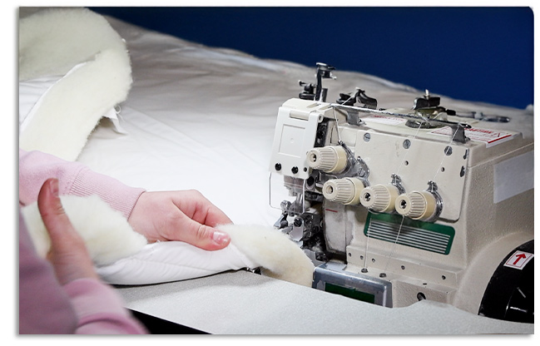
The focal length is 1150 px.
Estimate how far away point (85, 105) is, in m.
1.428
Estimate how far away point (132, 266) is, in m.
1.167
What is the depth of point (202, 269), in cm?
119.3
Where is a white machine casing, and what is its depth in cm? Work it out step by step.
Position in the image: (424, 204)
Edges: (272, 151), (532, 251)
Size in the image = √((532 - 272)² + (251 - 151)²) = 279 px
Actual size ≈ 29.0 cm
Distance = focal length × actual size / size in the image = 1150 × 29.0 / 279 = 119.5 cm
